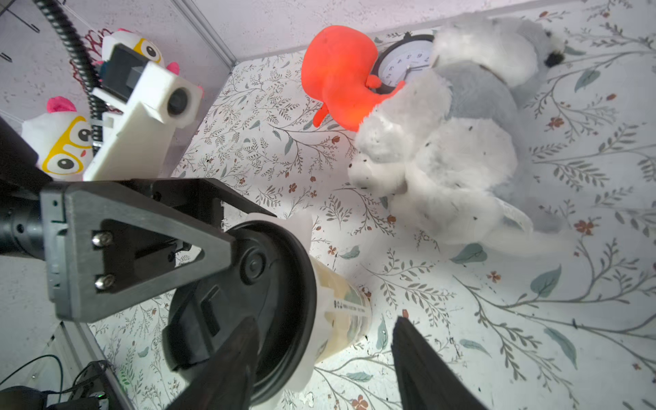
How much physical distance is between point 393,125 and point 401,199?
0.334ft

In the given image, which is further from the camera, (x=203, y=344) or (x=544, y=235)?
(x=544, y=235)

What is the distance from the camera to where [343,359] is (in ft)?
0.83

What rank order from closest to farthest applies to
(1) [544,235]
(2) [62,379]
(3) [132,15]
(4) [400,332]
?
(4) [400,332] < (1) [544,235] < (2) [62,379] < (3) [132,15]

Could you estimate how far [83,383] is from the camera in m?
0.37

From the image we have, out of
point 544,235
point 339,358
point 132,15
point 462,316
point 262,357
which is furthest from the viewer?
point 132,15

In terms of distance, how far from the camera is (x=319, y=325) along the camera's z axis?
0.12 meters

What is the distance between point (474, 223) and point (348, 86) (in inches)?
9.17

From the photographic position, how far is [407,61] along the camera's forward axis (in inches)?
13.90

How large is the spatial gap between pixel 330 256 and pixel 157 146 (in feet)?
0.73

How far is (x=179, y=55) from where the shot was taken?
633 millimetres

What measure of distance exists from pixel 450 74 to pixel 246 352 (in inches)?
9.39

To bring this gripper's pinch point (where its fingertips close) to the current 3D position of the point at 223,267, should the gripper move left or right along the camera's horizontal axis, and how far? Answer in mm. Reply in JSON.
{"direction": "left", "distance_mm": 57}

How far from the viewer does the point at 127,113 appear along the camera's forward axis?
0.446 ft

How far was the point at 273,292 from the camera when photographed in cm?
11.3

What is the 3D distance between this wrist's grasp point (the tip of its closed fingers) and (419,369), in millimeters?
38

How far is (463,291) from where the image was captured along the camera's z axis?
23.2 cm

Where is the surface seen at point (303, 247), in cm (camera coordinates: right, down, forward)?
(-1.3, 2.5, 13.3)

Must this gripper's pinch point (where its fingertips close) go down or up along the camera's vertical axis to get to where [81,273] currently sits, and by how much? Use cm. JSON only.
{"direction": "up", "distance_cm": 1.7}

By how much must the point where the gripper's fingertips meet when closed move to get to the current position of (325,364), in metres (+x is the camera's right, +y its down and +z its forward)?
(-0.001, 0.122, 0.166)

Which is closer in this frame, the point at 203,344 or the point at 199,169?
the point at 203,344

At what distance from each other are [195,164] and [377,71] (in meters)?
0.46

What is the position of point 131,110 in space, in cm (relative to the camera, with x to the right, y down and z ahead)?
(-11.6, -5.0, 13.6)

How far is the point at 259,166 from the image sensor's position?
451 millimetres

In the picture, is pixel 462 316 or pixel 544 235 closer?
pixel 544 235

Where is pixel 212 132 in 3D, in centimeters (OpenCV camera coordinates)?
(-28.7, -16.3, 58.3)

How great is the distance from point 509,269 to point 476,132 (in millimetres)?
141
